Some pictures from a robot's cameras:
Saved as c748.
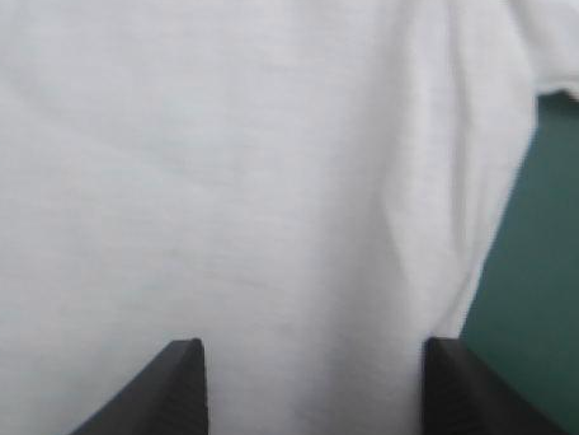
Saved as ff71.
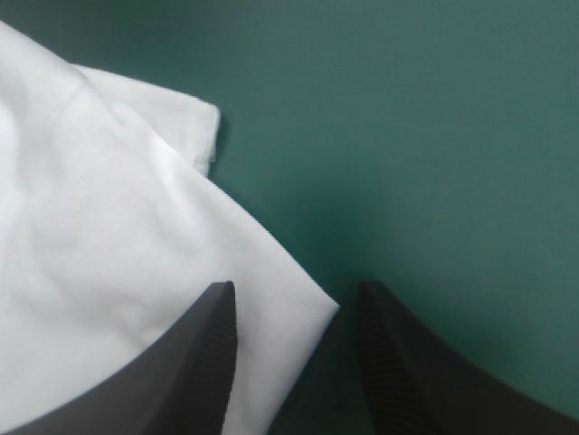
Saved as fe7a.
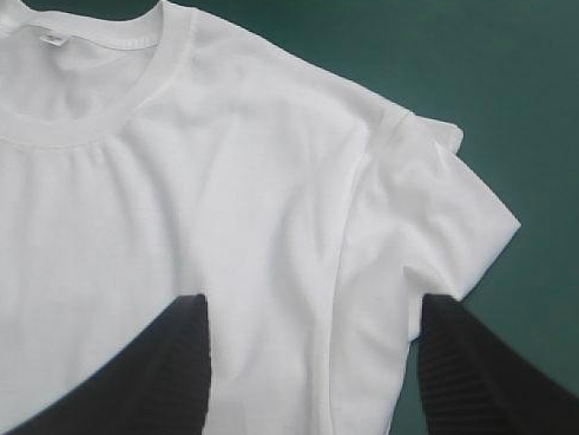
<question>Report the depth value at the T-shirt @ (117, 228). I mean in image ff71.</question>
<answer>13.2 centimetres</answer>
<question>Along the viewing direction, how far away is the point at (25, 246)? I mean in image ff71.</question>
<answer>13.4 centimetres</answer>
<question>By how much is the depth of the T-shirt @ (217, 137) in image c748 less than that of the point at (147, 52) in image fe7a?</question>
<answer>28.4 centimetres</answer>
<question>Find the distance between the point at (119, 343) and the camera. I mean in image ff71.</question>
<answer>12.7 centimetres</answer>
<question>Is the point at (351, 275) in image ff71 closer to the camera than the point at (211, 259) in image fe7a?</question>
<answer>Yes</answer>
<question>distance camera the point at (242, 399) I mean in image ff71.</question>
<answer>12.8 centimetres</answer>
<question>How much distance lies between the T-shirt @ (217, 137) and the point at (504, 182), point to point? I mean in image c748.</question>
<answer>6.2 centimetres</answer>
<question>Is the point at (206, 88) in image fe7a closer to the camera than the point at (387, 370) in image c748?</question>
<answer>No</answer>
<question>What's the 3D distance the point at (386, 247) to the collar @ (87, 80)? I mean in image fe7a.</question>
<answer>24.4 centimetres</answer>
